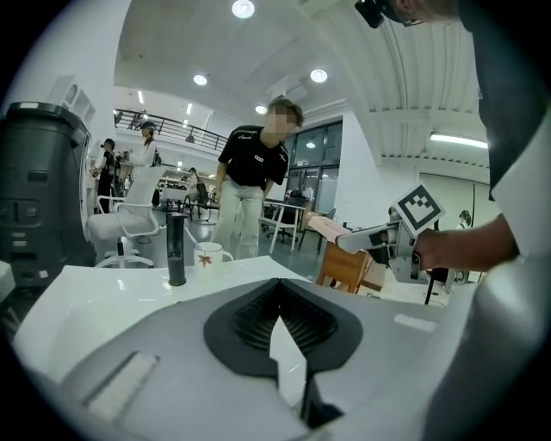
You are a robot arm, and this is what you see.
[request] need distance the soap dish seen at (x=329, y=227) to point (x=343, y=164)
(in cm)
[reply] 432.0 cm
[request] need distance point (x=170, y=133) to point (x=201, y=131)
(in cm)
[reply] 141.6 cm
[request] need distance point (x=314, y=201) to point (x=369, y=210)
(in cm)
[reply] 202.0 cm
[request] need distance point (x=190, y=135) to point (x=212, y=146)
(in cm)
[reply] 106.7 cm
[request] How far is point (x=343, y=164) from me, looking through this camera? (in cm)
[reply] 368.5 cm
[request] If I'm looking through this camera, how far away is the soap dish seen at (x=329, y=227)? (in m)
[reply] 0.267 m
